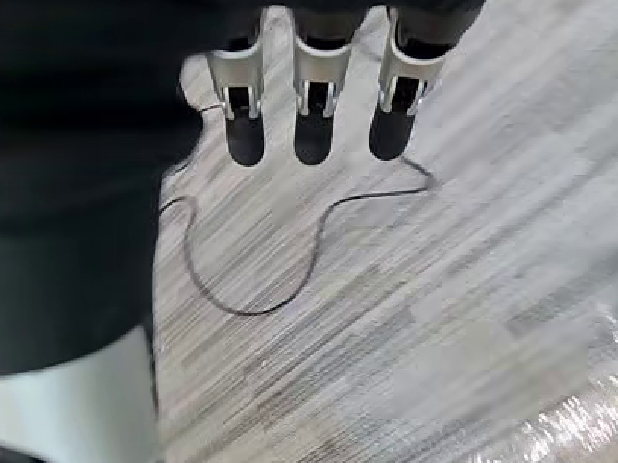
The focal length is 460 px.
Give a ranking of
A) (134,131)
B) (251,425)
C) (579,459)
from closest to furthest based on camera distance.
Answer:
(134,131)
(579,459)
(251,425)

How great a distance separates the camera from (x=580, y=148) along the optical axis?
0.659 metres

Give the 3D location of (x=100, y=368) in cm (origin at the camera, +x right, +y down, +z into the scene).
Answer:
(-3.7, 2.5, 7.9)

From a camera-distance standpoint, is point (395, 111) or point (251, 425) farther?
point (251, 425)

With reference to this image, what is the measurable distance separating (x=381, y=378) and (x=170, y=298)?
0.512m

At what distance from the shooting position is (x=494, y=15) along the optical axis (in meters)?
0.795

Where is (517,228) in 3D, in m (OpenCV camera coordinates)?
(0.291, -0.003, 0.664)

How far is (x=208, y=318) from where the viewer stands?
90.6 cm

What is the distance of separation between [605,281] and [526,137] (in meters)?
0.234

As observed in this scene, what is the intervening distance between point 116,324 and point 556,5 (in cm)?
85.6

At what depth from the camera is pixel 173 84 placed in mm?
72

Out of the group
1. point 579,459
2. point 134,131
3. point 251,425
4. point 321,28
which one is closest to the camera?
point 134,131

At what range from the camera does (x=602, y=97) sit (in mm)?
667

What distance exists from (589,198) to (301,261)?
1.460ft

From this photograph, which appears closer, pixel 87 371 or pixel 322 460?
pixel 87 371

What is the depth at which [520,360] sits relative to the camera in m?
0.606

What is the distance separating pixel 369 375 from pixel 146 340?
2.131 ft

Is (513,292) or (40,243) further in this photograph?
(513,292)

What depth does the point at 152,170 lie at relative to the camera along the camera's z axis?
7.6 cm

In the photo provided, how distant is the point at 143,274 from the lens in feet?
0.285

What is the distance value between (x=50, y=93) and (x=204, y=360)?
0.879 m

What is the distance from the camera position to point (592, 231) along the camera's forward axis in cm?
61.7

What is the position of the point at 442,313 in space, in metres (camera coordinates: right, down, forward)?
(0.195, 0.121, 0.676)
